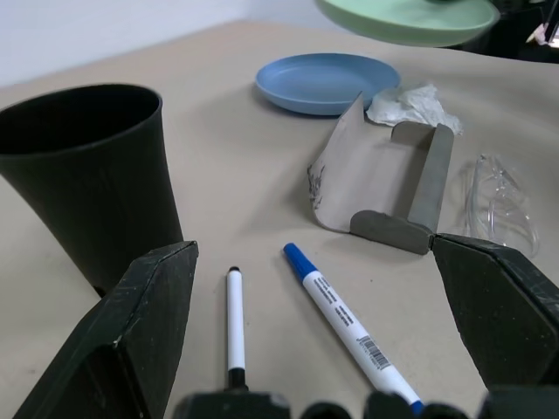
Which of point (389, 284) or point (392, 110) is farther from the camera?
point (392, 110)

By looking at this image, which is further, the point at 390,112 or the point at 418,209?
the point at 390,112

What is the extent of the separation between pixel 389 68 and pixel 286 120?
0.17 meters

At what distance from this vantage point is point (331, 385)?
0.16 metres

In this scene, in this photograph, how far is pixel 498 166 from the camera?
0.950 ft

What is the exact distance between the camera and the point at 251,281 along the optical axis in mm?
209

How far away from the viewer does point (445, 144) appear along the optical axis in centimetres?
27.1

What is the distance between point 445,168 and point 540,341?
0.693 ft

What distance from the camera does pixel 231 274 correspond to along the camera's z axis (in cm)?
20.7

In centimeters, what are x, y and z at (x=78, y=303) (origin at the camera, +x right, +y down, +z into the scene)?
(-11.8, 5.4, 20.0)

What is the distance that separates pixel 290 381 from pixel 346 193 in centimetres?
14.8

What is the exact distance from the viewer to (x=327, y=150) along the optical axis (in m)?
0.27

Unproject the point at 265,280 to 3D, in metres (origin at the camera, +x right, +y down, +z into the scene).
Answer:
(-0.008, 0.042, 0.209)

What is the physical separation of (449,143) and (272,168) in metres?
0.14

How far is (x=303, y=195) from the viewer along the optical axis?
26.8 cm

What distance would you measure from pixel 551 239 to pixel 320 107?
231 mm

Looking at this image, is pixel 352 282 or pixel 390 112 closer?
pixel 352 282

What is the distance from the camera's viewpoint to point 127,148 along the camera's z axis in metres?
0.14

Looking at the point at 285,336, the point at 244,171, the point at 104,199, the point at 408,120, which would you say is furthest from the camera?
the point at 408,120

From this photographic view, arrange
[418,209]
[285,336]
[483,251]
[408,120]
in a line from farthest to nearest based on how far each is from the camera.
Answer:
[408,120], [418,209], [285,336], [483,251]

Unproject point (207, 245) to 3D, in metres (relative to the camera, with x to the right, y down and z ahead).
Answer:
(-0.048, 0.023, 0.232)

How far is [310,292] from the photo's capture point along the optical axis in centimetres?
19.8

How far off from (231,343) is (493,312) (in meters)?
0.13
